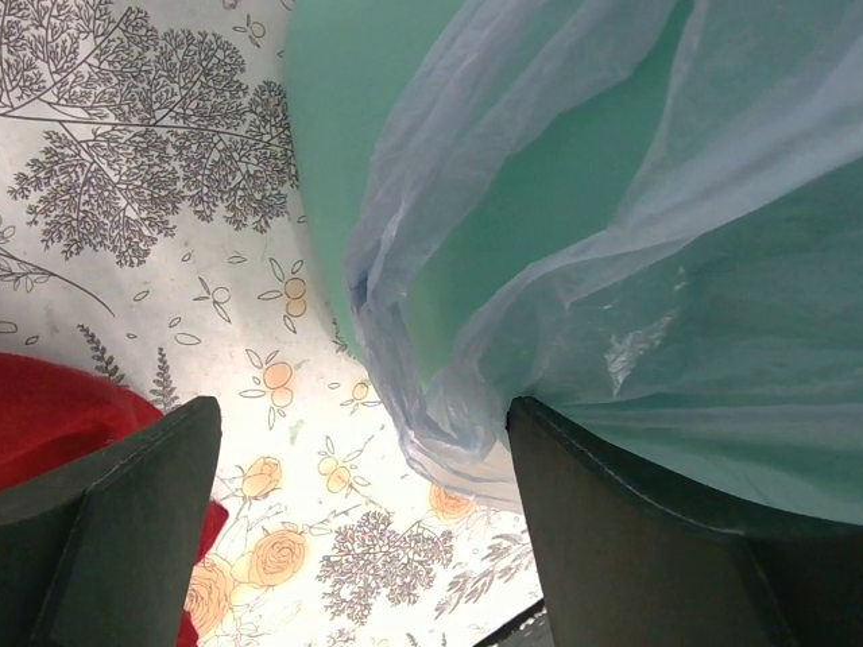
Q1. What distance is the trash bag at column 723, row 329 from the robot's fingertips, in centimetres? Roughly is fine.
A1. About 8 centimeters.

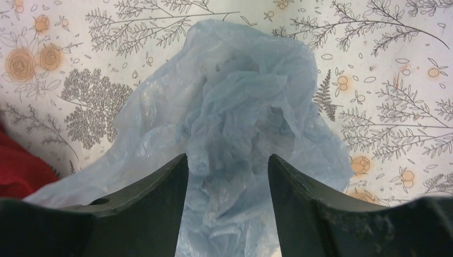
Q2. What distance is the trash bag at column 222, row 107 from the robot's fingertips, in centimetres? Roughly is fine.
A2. About 6 centimeters.

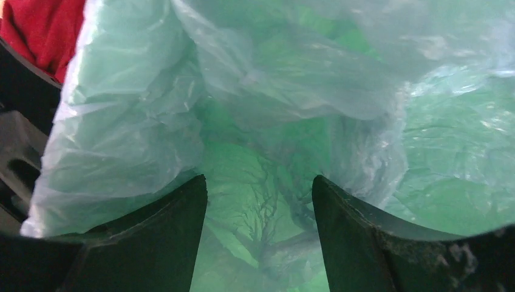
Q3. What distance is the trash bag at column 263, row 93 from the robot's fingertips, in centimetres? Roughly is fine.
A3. About 5 centimeters.

